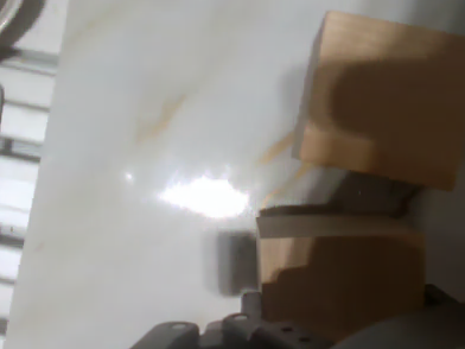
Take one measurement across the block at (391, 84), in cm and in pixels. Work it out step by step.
Real span ≈ 5.8 cm
Edge pixels: (374, 174), (404, 24)
Span in pixels = √((404 - 374)² + (174 - 24)²) = 153 px
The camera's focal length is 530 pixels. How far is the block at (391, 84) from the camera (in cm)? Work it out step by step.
Depth = focal length × real span / span in pixels = 530 × 5.8 / 153 = 20.1 cm
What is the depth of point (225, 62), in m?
0.265
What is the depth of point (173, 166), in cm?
26.7
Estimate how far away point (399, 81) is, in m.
0.205
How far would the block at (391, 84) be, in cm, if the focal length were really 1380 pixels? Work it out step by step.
Depth = focal length × real span / span in pixels = 1380 × 5.8 / 153 = 52.3 cm
